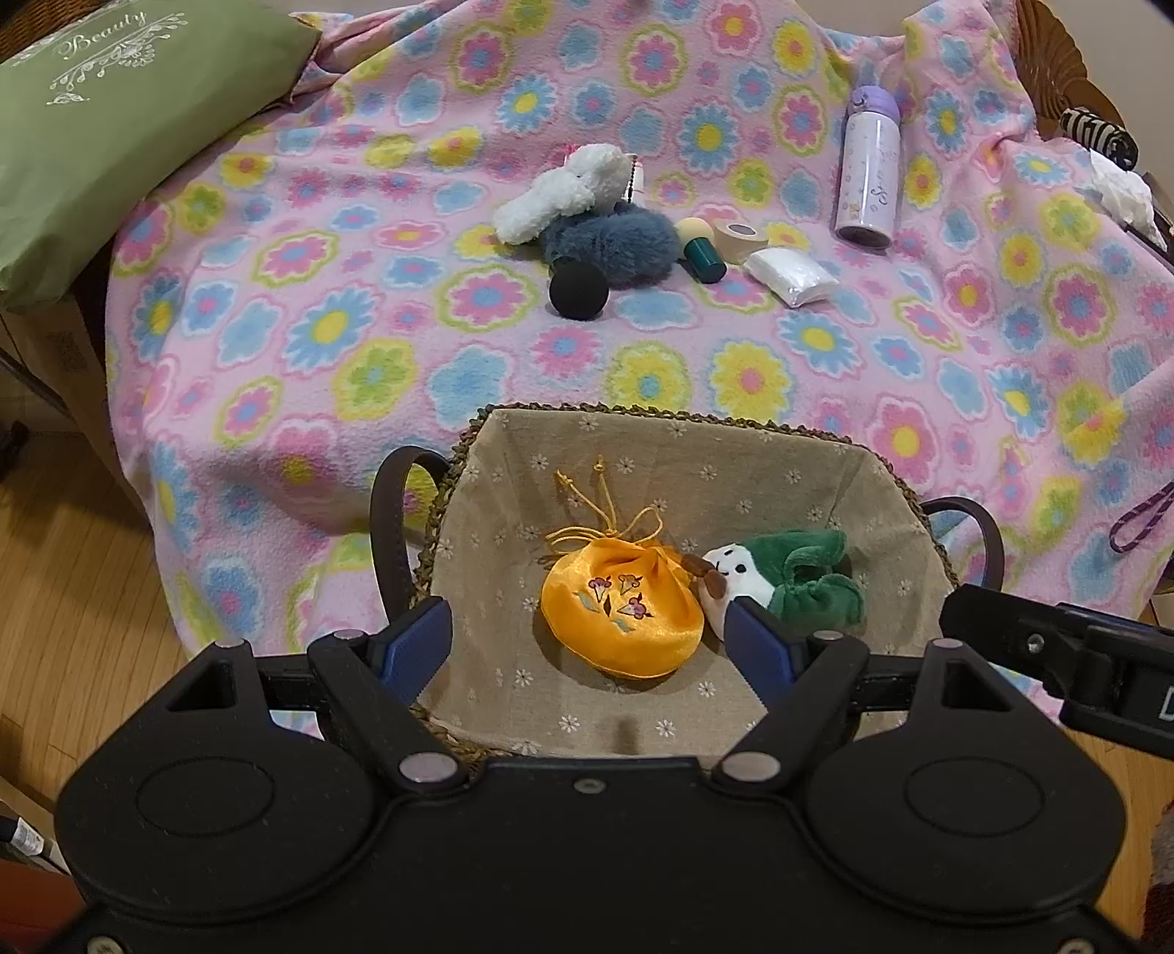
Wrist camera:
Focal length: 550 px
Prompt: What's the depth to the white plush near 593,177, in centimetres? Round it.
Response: Estimated at 35 centimetres.

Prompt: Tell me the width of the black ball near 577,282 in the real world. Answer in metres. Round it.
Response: About 0.04 metres, judging by the image.

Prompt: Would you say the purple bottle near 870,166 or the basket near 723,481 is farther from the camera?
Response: The purple bottle is the more distant one.

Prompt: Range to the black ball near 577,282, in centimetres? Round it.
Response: Estimated at 33 centimetres.

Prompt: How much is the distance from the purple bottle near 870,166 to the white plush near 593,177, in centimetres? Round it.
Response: 32 centimetres

